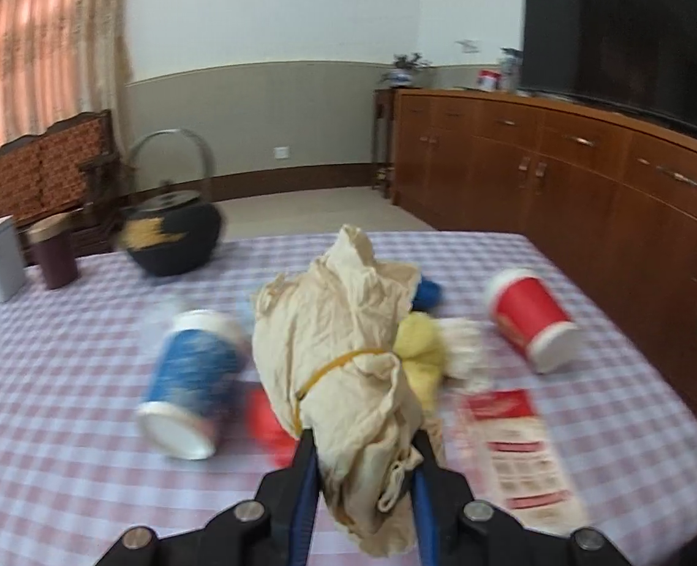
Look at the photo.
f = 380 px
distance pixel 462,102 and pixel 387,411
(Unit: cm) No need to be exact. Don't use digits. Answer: One hundred seventy-eight centimetres
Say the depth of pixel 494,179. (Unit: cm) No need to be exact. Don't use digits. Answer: One hundred forty-six centimetres
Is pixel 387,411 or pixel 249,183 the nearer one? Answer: Pixel 387,411
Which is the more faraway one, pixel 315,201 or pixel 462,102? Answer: Pixel 315,201
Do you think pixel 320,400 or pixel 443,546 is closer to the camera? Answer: Pixel 443,546
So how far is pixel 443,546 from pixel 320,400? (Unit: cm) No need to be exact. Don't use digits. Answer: Five centimetres
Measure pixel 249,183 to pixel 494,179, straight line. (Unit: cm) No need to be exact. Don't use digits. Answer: One hundred seventy-three centimetres
